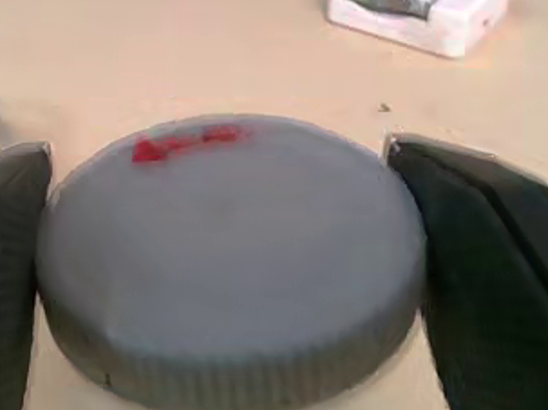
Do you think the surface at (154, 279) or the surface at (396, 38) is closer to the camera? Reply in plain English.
Pretty sure it's the surface at (154, 279).
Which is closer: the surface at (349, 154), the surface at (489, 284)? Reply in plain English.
The surface at (489, 284) is in front.
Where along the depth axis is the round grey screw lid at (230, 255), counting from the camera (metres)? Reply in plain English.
Roughly 0.083 m from the viewpoint.
